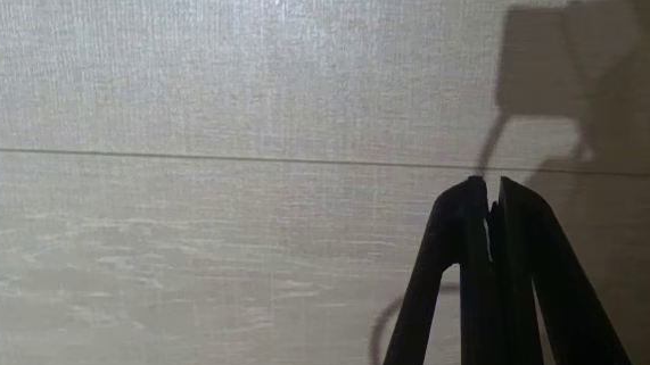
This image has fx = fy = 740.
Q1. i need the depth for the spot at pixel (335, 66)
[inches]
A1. Approx. 17 inches

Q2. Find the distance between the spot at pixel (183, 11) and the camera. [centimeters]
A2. Approx. 43 centimeters

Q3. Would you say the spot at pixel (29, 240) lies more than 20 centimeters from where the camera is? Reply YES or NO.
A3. YES

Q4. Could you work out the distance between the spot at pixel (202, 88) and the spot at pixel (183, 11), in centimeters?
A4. Approx. 4 centimeters

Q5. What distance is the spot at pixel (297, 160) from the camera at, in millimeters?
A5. Approx. 452 millimeters

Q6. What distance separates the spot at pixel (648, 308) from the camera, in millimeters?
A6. Approx. 454 millimeters

